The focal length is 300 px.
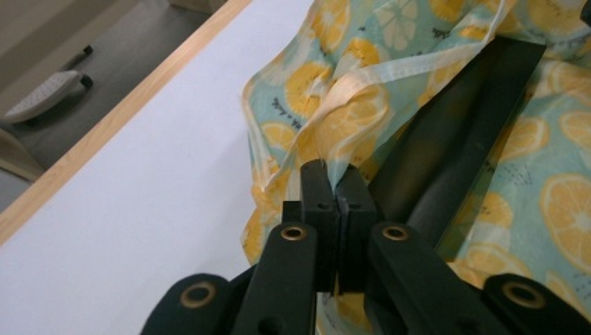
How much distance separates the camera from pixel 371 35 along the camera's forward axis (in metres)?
0.173

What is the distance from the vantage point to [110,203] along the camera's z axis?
0.985 ft

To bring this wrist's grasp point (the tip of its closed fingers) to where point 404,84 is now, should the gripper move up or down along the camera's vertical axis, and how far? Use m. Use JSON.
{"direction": "up", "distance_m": 0.044}

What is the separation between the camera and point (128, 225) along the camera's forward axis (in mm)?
280

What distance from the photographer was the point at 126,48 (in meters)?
1.671

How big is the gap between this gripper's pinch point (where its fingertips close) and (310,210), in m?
0.032

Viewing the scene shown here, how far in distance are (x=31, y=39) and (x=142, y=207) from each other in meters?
1.190

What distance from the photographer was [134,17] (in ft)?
6.009

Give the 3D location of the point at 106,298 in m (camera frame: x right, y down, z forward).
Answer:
(-0.156, 0.108, 0.248)

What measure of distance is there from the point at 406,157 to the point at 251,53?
25.5 centimetres

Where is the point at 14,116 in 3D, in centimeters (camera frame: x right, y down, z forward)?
(-134.0, -24.4, 143.2)

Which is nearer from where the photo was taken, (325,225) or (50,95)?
(325,225)

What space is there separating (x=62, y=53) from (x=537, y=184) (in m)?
1.475

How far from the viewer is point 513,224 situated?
6.14 inches

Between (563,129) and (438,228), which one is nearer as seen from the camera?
(438,228)

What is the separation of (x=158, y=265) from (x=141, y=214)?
0.058 meters

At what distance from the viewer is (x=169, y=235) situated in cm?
26.3

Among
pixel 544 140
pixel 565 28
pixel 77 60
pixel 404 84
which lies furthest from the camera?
pixel 77 60

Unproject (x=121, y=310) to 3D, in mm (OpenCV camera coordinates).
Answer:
(-138, 113, 239)

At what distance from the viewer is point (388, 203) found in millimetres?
165

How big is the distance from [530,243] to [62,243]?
0.371 metres

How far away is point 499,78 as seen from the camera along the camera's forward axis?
0.630ft

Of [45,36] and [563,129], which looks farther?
[45,36]

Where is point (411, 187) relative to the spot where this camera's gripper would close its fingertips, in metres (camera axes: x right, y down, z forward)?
(0.054, 0.004, 0.053)

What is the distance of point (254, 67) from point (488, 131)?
252 millimetres

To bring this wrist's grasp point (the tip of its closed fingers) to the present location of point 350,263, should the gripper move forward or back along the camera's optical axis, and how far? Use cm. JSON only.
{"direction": "back", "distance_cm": 3.0}

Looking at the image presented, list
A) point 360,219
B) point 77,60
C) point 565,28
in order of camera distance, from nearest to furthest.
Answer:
point 360,219, point 565,28, point 77,60
